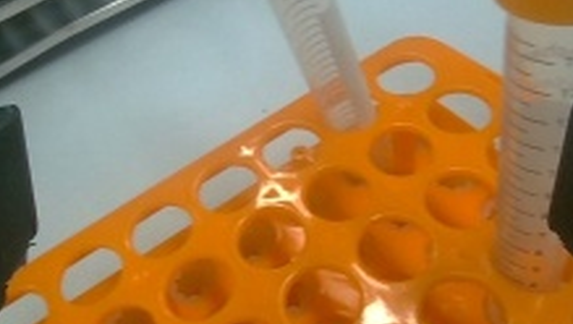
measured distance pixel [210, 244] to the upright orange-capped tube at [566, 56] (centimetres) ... 10
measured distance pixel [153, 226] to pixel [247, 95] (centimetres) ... 8
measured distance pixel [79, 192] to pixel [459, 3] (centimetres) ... 20
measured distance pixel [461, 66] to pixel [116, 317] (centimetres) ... 13
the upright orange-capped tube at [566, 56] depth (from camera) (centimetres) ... 9
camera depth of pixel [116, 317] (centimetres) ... 15
